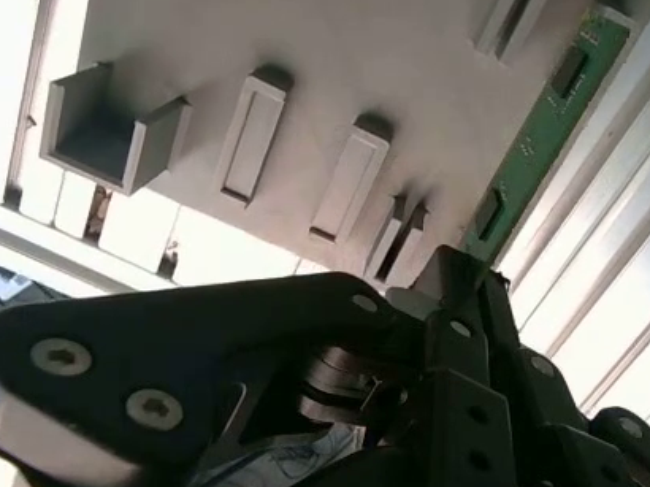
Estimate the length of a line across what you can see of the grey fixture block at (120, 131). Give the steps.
Real span ≈ 5.5 cm
Edges: (48, 98), (173, 155)
Span in the image = √((173 - 48)² + (155 - 98)²) = 137 px
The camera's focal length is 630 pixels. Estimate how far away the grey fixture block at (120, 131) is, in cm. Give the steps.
Depth = focal length × real span / span in the image = 630 × 5.5 / 137 = 25.3 cm
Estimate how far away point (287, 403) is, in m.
0.111
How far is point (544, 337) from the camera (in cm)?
33.9
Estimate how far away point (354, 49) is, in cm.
25.9
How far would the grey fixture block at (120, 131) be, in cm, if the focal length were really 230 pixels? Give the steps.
Depth = focal length × real span / span in the image = 230 × 5.5 / 137 = 9.2 cm
